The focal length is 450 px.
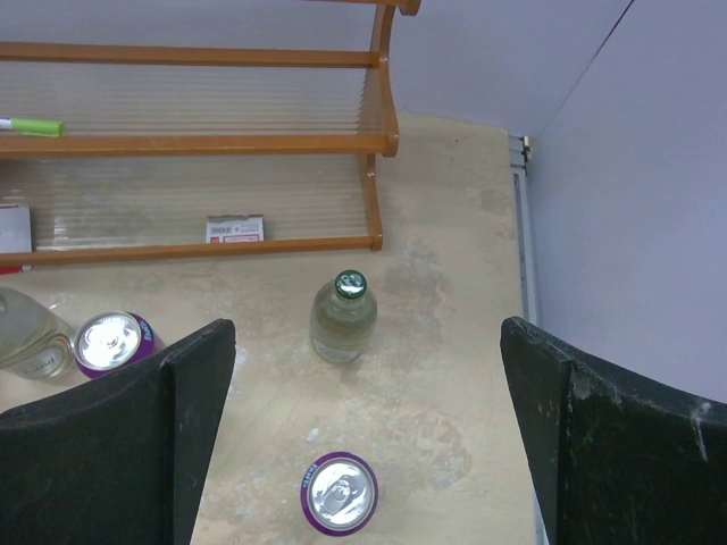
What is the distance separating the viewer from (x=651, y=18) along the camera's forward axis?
48.0 cm

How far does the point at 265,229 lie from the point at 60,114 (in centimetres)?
32.6

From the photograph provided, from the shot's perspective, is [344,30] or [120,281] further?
[344,30]

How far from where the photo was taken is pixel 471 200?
0.651 m

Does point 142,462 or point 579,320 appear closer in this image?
point 142,462

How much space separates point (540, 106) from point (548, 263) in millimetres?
249

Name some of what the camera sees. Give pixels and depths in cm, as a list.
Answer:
- label card (235, 231): 55.2 cm

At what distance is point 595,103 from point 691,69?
159 mm

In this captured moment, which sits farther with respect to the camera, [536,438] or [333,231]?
[333,231]

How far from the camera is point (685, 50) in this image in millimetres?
420

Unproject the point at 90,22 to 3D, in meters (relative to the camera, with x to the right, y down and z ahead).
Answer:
(-0.369, -0.337, 0.579)

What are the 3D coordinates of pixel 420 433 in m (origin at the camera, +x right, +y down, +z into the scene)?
(0.056, 0.174, 0.501)

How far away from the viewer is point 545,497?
0.113 metres

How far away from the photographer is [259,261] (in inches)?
22.12

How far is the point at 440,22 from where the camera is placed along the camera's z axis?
1.891 ft

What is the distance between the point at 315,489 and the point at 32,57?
504 mm

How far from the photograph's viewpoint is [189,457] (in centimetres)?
11.2

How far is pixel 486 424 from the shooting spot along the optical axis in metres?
0.516
